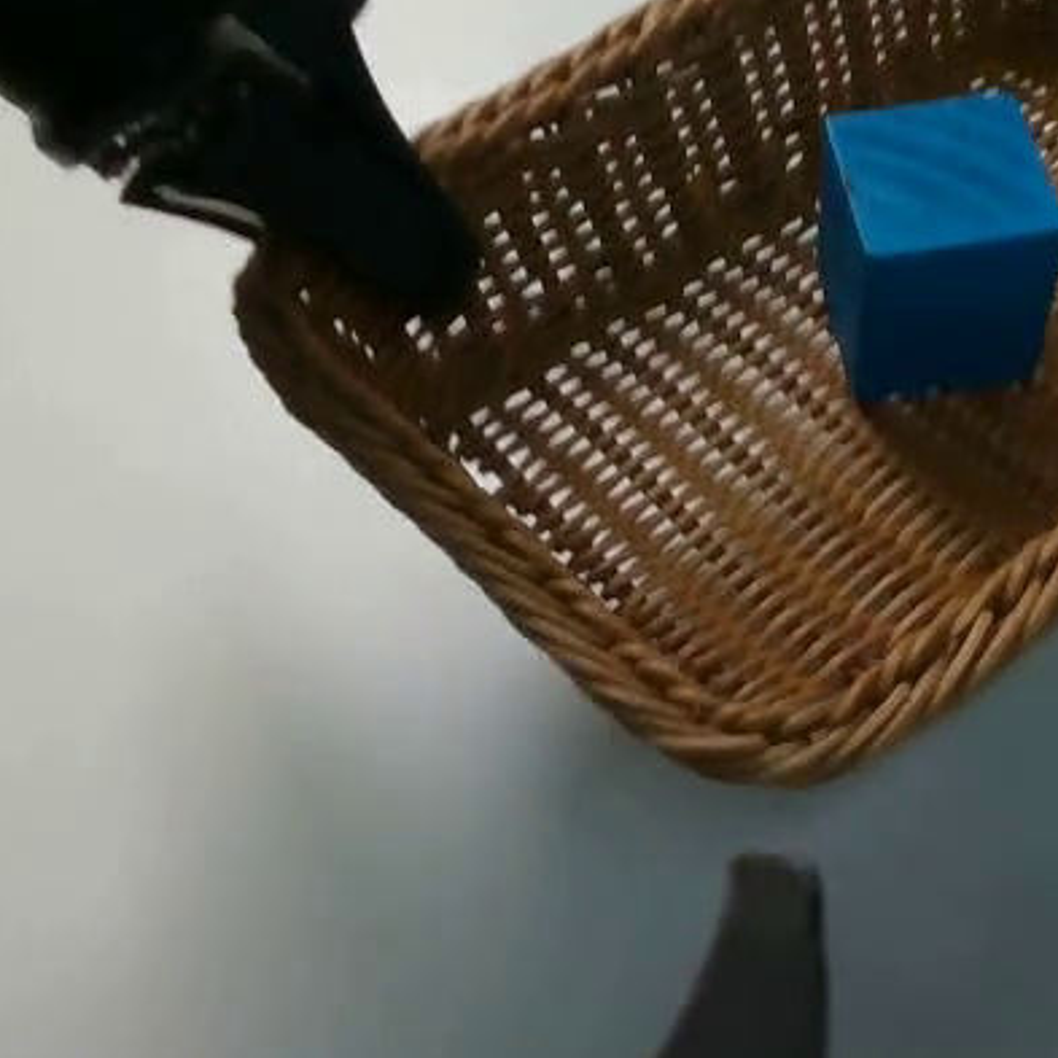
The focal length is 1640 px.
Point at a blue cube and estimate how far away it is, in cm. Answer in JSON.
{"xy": [940, 224], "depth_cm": 42.6}
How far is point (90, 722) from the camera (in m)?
0.433
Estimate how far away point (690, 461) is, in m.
0.453
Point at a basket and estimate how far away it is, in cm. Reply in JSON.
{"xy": [779, 574], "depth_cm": 42.9}
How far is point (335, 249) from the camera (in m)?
0.376
